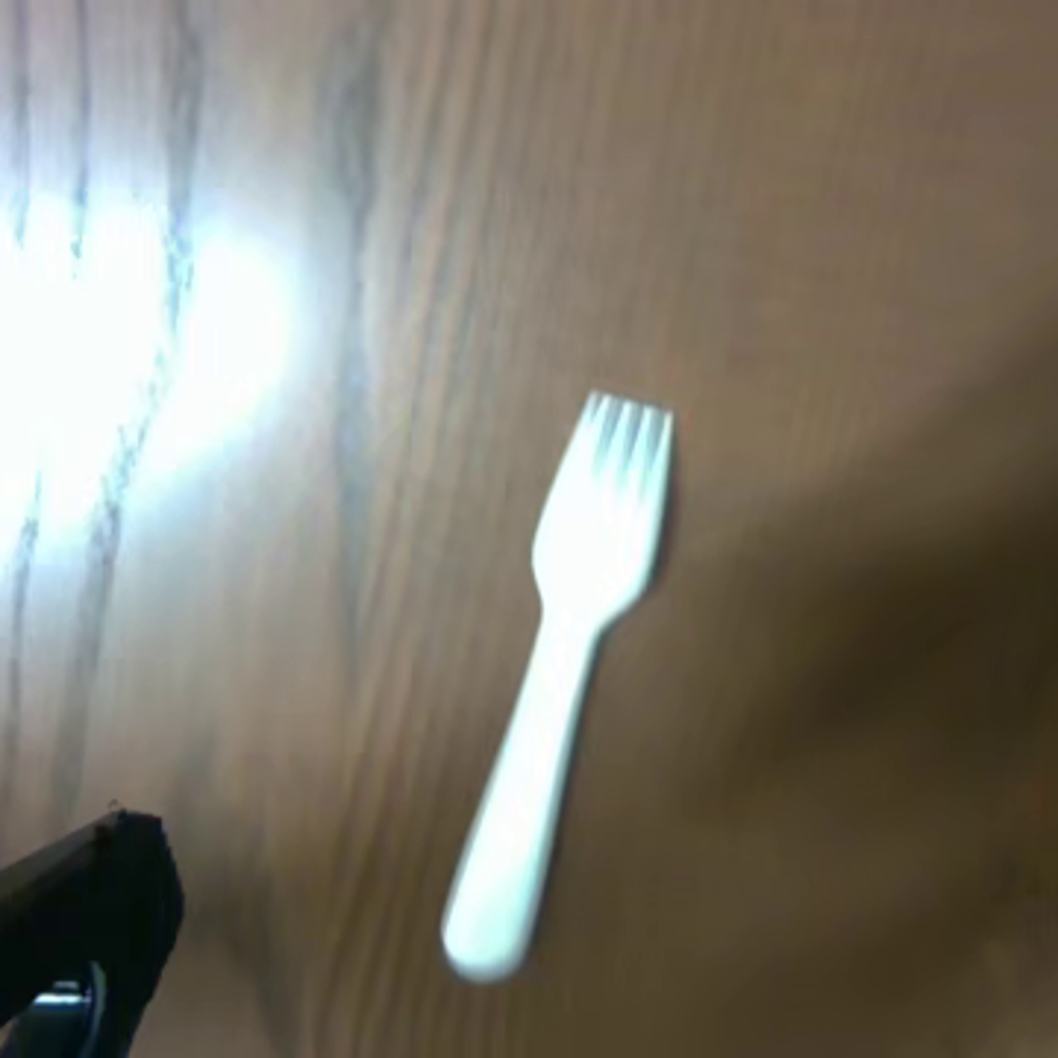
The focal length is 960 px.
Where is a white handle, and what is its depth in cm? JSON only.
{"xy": [492, 909], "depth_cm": 25.9}
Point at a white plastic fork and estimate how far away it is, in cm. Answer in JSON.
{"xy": [595, 539], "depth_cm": 23.6}
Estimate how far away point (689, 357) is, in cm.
22.8
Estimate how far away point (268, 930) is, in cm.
26.0
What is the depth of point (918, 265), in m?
0.225
